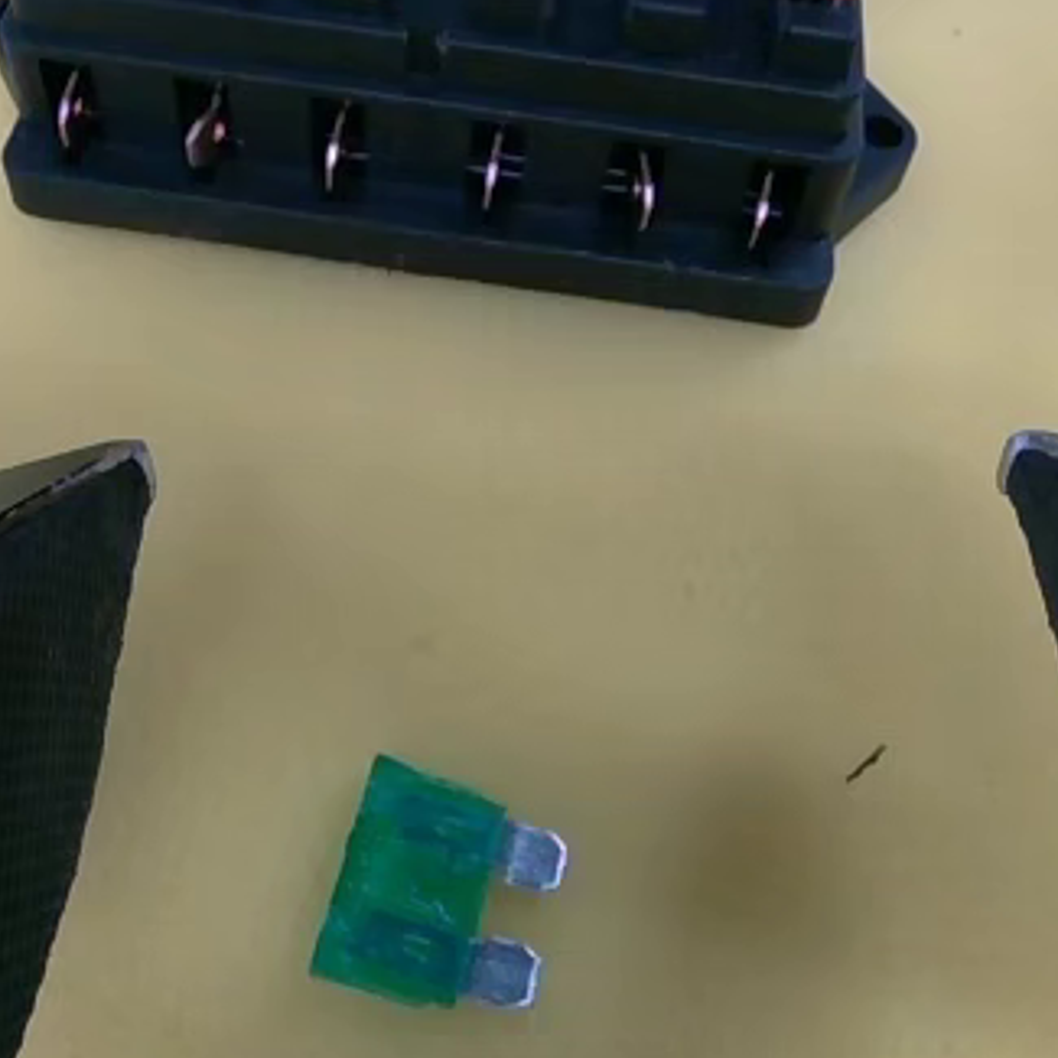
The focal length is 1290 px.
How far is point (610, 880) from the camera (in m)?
0.110
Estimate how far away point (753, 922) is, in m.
0.107
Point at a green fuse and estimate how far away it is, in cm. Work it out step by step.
Location: (428, 880)
Edge pixels: (414, 1004), (480, 792)
Apparent size = sqrt((480 - 414)^2 + (1004 - 792)^2) = 222 px
Actual size ≈ 1.7 cm
Depth = focal length * actual size / apparent size = 1290 * 1.7 / 222 = 9.9 cm
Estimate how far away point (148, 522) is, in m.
0.129
